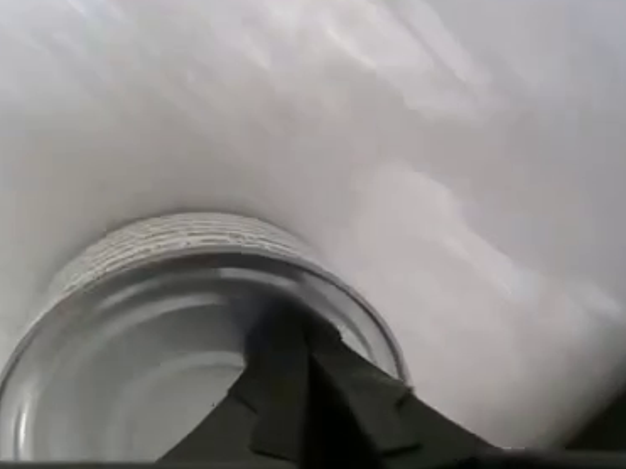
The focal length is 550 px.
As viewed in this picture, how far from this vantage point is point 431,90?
0.428ft

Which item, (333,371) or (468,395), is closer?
(333,371)

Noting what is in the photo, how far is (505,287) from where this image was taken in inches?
6.01

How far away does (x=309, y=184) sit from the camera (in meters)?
0.130

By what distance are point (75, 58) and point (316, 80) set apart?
0.171 ft

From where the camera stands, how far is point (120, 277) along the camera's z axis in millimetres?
101

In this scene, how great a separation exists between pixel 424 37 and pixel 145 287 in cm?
8.2

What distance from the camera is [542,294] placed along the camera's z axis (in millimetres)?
156

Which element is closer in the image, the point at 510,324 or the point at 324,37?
the point at 324,37

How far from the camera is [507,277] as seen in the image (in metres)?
0.152

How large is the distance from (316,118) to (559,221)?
7.2 centimetres

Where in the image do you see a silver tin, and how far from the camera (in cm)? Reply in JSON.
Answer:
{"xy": [157, 345], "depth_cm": 11.0}

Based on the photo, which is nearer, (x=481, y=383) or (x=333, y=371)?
(x=333, y=371)

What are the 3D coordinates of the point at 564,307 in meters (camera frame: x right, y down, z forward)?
(0.070, 0.021, 0.160)

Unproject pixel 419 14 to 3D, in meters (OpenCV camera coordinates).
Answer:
(0.023, -0.049, 0.124)

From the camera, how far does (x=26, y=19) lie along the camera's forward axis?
104 millimetres

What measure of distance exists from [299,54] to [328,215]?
3.8cm

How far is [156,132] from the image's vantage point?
0.385 feet
